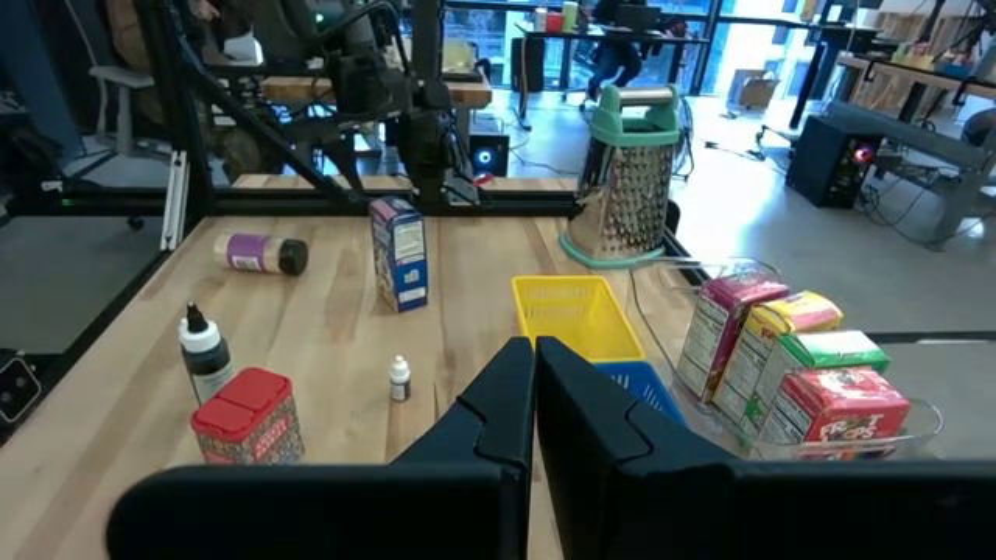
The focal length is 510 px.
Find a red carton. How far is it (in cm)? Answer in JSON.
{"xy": [246, 428], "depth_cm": 35.5}
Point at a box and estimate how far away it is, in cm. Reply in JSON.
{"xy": [396, 220], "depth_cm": 55.8}
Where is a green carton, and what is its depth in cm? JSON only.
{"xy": [842, 349], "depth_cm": 38.5}
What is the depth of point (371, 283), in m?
0.662
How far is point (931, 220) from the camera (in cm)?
290.5
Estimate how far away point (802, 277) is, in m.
2.403
